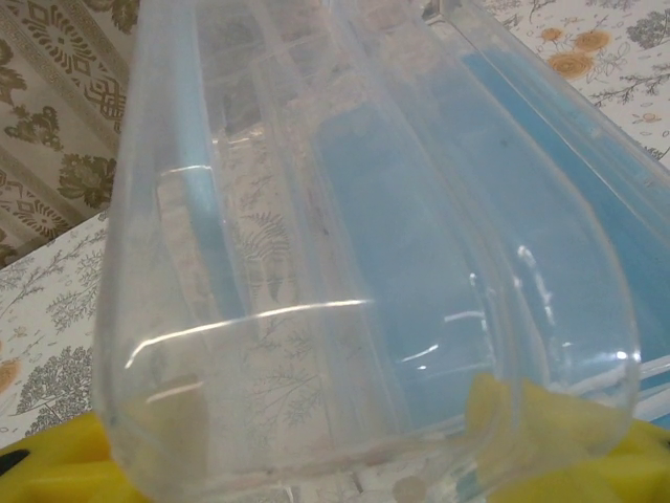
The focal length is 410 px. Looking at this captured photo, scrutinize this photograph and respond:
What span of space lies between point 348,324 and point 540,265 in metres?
0.133

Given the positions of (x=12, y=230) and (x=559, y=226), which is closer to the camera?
(x=559, y=226)

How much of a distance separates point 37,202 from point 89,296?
14.4 centimetres

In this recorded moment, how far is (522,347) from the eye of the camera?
242 mm

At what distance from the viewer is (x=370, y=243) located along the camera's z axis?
0.938 feet

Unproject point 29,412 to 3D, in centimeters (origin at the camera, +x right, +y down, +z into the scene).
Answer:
(-24.3, 12.6, 31.7)

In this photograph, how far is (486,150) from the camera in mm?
327

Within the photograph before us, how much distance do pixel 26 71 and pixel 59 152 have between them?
79 millimetres

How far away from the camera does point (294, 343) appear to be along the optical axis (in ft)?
0.839

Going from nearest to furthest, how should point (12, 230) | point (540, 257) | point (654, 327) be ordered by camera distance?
1. point (654, 327)
2. point (540, 257)
3. point (12, 230)

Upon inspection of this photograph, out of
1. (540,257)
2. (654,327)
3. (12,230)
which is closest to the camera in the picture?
(654,327)

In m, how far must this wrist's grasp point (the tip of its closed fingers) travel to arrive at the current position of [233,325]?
0.175

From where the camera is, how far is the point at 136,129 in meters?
0.323

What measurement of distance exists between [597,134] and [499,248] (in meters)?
0.137

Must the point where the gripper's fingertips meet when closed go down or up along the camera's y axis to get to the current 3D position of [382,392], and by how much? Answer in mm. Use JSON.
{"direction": "down", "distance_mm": 49}

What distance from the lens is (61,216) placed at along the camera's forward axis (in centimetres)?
45.2

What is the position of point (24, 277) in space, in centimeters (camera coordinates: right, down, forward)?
(-32.3, 2.6, 41.5)

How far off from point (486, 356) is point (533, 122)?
0.210 metres

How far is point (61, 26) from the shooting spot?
0.345 metres

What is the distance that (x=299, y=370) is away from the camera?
0.246m

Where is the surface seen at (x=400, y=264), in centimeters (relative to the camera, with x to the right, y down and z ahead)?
(4.2, 0.8, 27.5)

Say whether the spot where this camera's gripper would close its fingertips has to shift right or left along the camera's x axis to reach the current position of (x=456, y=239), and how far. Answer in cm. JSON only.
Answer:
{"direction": "right", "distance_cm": 7.9}

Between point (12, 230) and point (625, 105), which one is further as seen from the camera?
point (12, 230)

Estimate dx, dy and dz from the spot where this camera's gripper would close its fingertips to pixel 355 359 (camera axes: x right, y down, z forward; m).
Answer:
(0.009, 0.033, 0.160)

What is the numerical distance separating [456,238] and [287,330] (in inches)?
5.12

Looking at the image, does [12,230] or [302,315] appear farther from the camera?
[12,230]

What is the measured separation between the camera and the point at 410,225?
28.7cm
